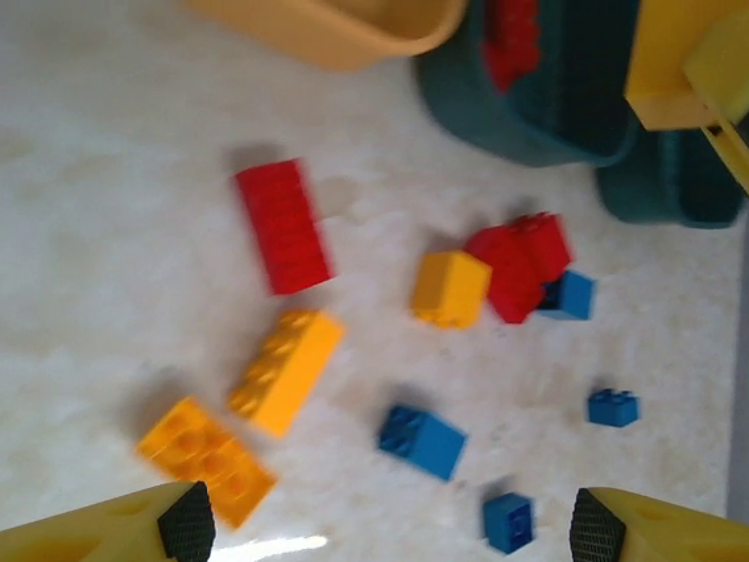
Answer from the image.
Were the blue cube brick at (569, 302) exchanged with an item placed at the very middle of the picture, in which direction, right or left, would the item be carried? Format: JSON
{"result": "right"}
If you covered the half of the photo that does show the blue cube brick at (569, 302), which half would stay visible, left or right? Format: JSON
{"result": "left"}
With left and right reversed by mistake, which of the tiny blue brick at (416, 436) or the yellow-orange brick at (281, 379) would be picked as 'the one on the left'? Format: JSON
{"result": "the tiny blue brick"}
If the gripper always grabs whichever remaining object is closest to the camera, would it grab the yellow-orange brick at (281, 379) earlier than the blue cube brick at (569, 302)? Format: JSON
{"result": "yes"}
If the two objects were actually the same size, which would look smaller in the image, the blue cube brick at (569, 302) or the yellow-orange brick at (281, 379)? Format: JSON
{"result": "the blue cube brick"}
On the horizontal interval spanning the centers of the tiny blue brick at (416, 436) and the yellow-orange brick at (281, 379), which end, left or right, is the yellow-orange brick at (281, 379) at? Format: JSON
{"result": "left"}
